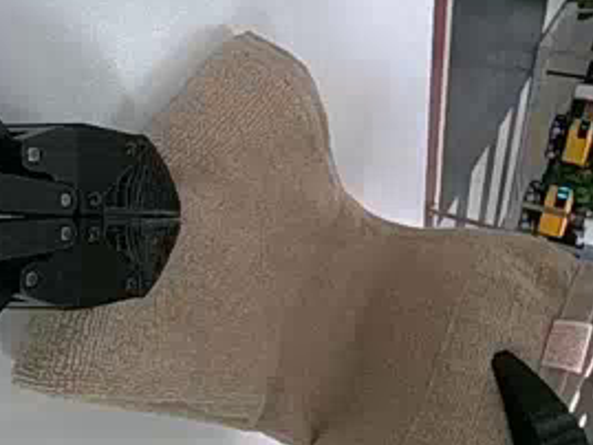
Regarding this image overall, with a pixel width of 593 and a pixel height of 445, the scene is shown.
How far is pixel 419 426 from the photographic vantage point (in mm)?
258

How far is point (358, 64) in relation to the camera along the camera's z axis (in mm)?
352

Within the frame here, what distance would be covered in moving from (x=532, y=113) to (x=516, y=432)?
23.877ft

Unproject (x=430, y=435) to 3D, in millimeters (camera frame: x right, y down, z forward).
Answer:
(73, 116, 254)

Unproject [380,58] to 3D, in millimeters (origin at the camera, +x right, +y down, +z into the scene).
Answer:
(67, -130, 371)

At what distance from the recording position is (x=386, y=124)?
415mm

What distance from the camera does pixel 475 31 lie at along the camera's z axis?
134.69 inches

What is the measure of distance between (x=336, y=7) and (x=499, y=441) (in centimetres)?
28.0

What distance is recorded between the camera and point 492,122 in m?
4.65

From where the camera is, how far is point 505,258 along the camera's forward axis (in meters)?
0.29

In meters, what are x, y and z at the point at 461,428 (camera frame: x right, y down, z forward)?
(0.089, 0.111, 0.249)

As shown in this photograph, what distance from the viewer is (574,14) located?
7225mm

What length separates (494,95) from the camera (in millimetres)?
4440

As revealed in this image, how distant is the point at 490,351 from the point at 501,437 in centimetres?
4.4

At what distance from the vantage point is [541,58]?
5.88 m

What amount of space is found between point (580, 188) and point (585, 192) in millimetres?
122

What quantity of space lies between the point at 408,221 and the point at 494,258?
246 mm
